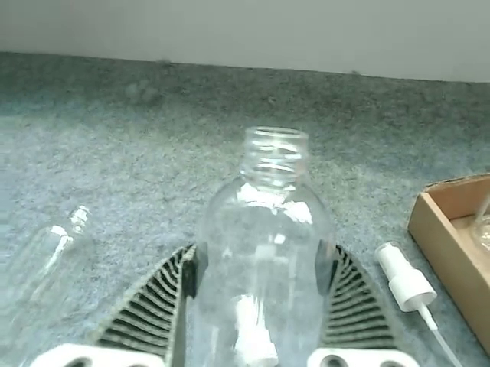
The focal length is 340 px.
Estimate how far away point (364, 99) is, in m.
0.374
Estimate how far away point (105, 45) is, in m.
0.470
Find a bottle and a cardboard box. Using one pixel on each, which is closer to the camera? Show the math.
Bottle: at (266, 248), depth: about 12.4 cm
Cardboard box: at (432, 222), depth: about 22.4 cm
Compare the depths: 12.4 < 22.4
Closer: bottle
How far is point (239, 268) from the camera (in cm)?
12.6
